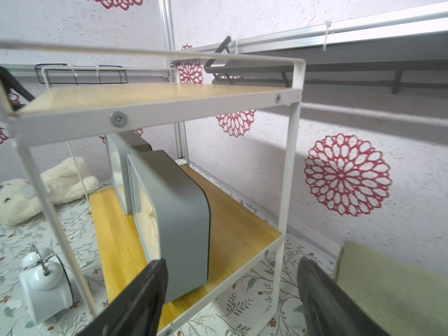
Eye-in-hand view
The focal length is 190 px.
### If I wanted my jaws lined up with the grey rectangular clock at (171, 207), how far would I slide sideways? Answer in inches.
1.9 left

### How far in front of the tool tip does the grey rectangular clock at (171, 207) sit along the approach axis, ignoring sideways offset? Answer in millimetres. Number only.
52

